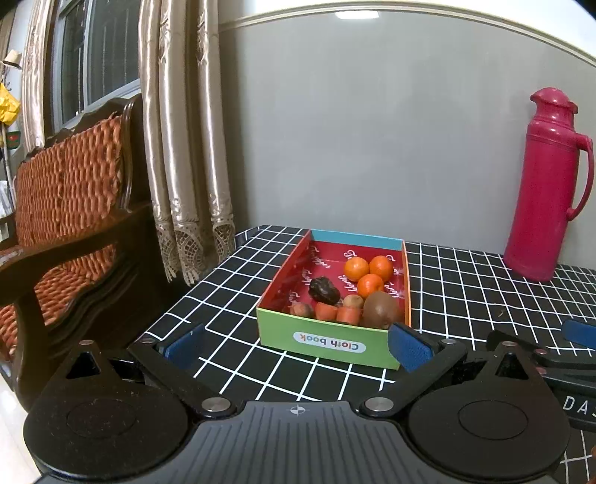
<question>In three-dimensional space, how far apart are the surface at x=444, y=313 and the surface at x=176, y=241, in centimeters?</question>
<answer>60.9 centimeters</answer>
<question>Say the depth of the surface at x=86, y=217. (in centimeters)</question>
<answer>71.3 centimeters</answer>
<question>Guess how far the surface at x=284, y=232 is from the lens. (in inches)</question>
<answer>24.9 inches</answer>
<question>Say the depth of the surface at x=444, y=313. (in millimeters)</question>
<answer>363 millimeters</answer>
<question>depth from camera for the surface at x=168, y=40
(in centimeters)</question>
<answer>43.4 centimeters</answer>
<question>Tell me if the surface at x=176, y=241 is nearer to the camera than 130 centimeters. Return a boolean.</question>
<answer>true</answer>
